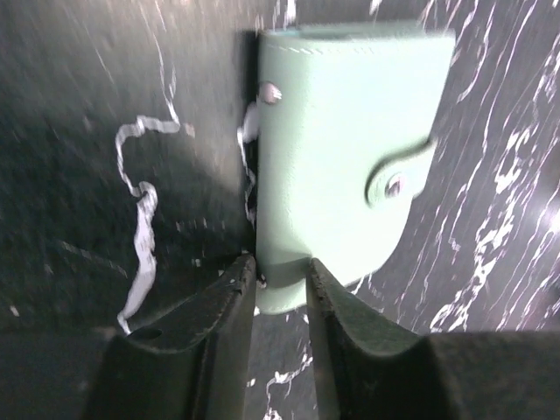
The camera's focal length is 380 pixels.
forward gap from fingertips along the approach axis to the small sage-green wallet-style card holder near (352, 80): 2.2 centimeters
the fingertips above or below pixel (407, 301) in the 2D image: above
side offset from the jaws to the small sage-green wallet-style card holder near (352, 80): right 2.3 centimeters
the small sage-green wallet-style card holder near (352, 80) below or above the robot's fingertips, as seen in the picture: above
